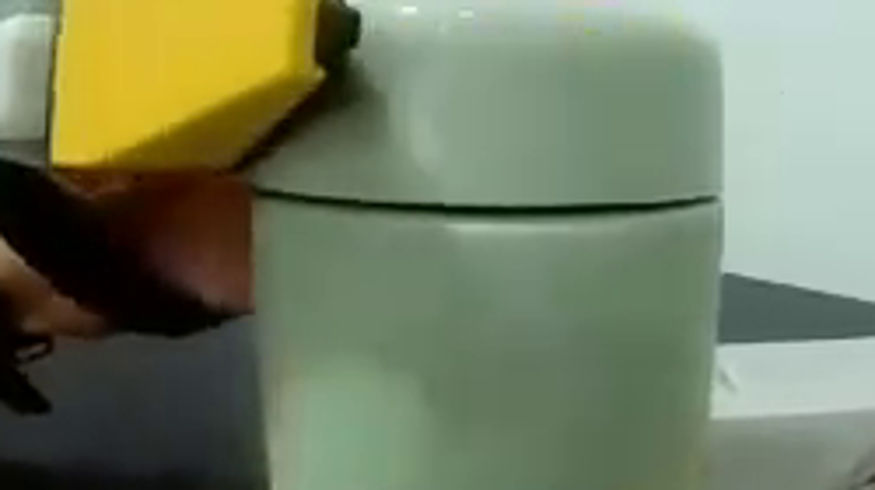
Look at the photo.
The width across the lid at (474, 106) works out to 19 millimeters.
